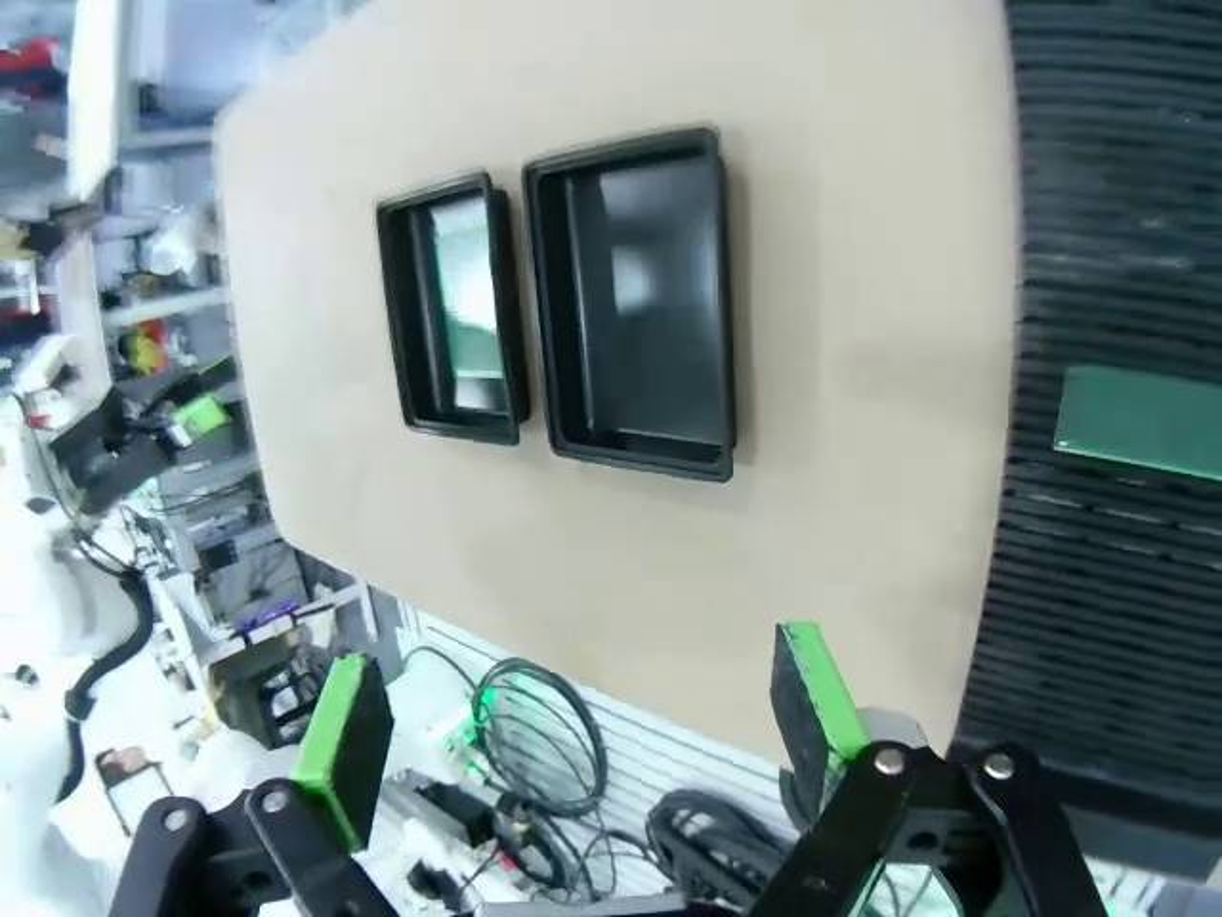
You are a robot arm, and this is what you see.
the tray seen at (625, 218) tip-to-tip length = 19cm.
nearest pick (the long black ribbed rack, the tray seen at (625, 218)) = The long black ribbed rack.
